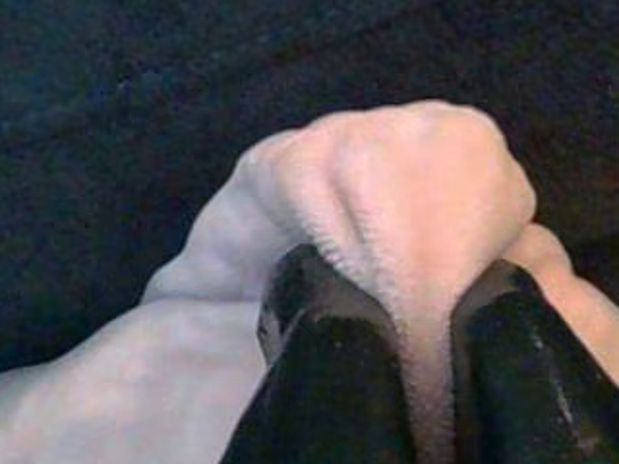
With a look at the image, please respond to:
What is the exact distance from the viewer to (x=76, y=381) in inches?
5.65

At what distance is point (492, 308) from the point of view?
0.07 metres

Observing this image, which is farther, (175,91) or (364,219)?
(175,91)

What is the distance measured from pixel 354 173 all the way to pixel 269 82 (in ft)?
0.16

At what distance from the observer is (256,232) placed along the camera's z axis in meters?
0.11

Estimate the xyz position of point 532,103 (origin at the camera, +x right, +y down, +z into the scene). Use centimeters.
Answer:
(3.9, -2.2, 13.8)

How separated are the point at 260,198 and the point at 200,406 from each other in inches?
1.68

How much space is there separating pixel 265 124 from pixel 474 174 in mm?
56

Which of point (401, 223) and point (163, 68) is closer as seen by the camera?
point (401, 223)

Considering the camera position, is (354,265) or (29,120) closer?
(354,265)

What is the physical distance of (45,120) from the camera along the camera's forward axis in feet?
0.44

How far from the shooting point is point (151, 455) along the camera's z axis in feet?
0.42

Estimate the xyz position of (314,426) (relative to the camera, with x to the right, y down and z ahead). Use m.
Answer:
(0.000, 0.016, 0.062)

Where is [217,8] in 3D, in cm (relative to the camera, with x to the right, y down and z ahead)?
(-1.4, -3.4, 12.1)

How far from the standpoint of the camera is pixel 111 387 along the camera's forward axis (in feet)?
0.45

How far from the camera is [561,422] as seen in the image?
6.1 cm

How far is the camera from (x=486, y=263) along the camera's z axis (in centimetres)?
8.3

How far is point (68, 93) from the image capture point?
0.432 ft

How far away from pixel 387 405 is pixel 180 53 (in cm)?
8.1
